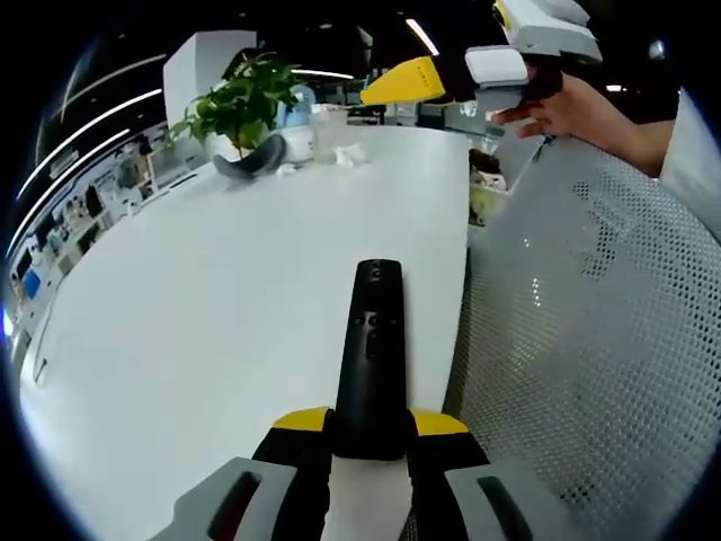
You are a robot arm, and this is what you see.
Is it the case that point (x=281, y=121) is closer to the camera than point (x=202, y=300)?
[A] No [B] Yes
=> [A] No
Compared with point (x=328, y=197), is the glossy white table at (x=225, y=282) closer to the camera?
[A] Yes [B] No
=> [A] Yes
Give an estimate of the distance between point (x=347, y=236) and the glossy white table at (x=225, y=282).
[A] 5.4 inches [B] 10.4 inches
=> [A] 5.4 inches
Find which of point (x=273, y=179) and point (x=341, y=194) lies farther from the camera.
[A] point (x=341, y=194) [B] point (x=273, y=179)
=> [B] point (x=273, y=179)
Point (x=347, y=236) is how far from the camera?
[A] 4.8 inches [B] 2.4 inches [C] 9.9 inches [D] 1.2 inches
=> [C] 9.9 inches
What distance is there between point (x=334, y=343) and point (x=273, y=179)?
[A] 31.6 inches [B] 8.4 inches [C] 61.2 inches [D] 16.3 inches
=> [D] 16.3 inches
